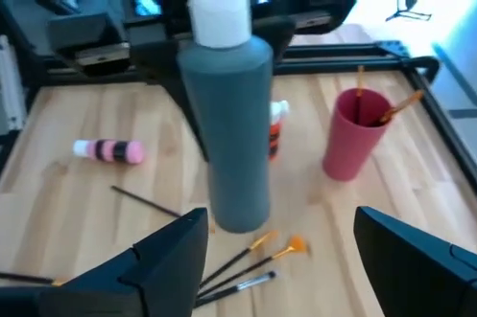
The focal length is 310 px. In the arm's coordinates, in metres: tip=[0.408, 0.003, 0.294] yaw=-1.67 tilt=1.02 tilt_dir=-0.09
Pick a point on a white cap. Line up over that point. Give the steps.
White cap: pixel (219, 15)
Where the gripper would land: below the image
Gap right in the image ≈ -0.028 m
Gap up in the image ≈ 0.086 m
Image right, in the arm's axes = (cos(yaw), sin(yaw)) = (cos(-1.67), sin(-1.67)) = (-0.099, -0.995)
Image up, in the arm's axes = (-sin(yaw), cos(yaw)) = (0.995, -0.099)
Move = gap right * image right + gap up * image up = -0.028 * (-0.099, -0.995) + 0.086 * (0.995, -0.099) = (0.088, 0.019) m
Target = tip + move = (0.408, 0.003) + (0.088, 0.019) = (0.496, 0.022) m
Distance to move = sqrt(0.088^2 + 0.019^2) = 0.090 m
Lined up before moving (within 0.02 m)? 0.090 >= 0.02, so no
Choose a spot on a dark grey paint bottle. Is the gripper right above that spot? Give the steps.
Dark grey paint bottle: pixel (226, 67)
Where the gripper would land: below the image
Gap right in the image ≈ -0.026 m
Gap up in the image ≈ 0.075 m
Image right, in the arm's axes = (cos(yaw), sin(yaw)) = (cos(-1.67), sin(-1.67)) = (-0.099, -0.995)
Image up, in the arm's axes = (-sin(yaw), cos(yaw)) = (0.995, -0.099)
Move = gap right * image right + gap up * image up = -0.026 * (-0.099, -0.995) + 0.075 * (0.995, -0.099) = (0.077, 0.018) m
Target = tip + move = (0.408, 0.003) + (0.077, 0.018) = (0.485, 0.021) m
Distance to move = sqrt(0.077^2 + 0.018^2) = 0.079 m
Lined up (within 0.02 m)? 0.079 >= 0.02, so no
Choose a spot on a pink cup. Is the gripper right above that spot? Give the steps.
Pink cup: pixel (355, 132)
Where the gripper would land: below the image
Gap right in the image ≈ 0.107 m
Gap up in the image ≈ 0.226 m
Image right, in the arm's axes = (cos(yaw), sin(yaw)) = (cos(-1.67), sin(-1.67)) = (-0.099, -0.995)
Image up, in the arm's axes = (-sin(yaw), cos(yaw)) = (0.995, -0.099)
Move = gap right * image right + gap up * image up = 0.107 * (-0.099, -0.995) + 0.226 * (0.995, -0.099) = (0.214, -0.129) m
Target = tip + move = (0.408, 0.003) + (0.214, -0.129) = (0.622, -0.126) m
Distance to move = sqrt(0.214^2 + (-0.129)^2) = 0.250 m
Lined up (within 0.02 m)? 0.250 >= 0.02, so no
